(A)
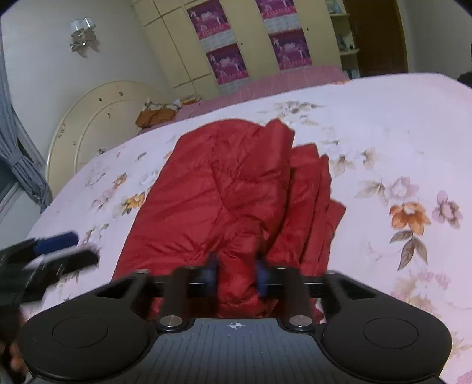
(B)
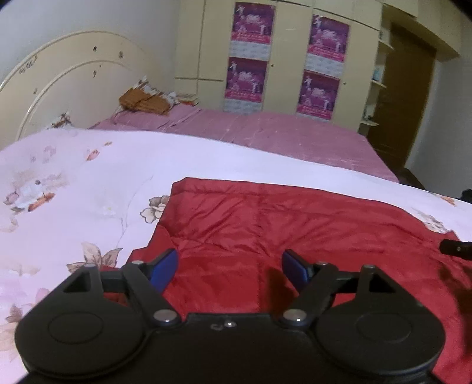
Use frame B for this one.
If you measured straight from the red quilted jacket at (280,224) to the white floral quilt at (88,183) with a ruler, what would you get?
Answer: 272 millimetres
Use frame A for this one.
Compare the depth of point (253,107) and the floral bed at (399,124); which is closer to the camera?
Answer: the floral bed at (399,124)
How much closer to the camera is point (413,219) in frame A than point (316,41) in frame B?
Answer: 1366 millimetres
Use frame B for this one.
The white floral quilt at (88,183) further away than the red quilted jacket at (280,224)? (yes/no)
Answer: yes
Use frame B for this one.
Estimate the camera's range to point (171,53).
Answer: 1777 millimetres
